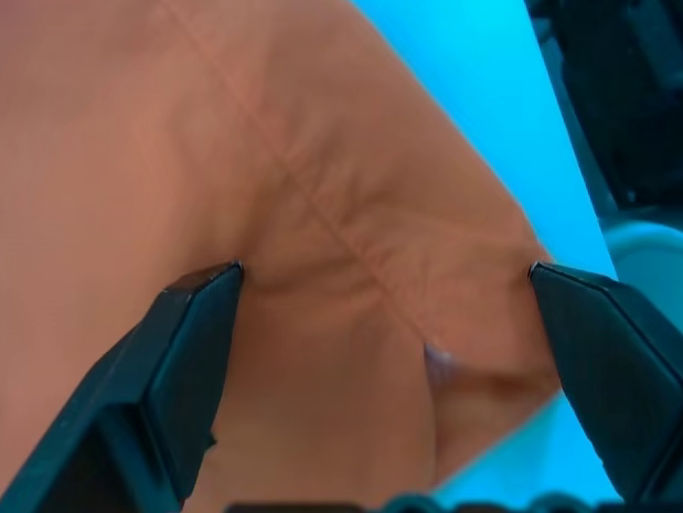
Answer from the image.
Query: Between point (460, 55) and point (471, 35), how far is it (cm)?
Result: 0.7cm
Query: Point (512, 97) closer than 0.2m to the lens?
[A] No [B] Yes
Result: [B]
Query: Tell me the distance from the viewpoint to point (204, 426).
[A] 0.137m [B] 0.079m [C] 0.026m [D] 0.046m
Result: [B]
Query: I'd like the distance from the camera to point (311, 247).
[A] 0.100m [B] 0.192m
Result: [A]
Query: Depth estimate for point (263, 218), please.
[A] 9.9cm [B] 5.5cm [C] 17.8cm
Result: [A]
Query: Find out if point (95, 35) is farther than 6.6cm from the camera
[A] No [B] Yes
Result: [B]
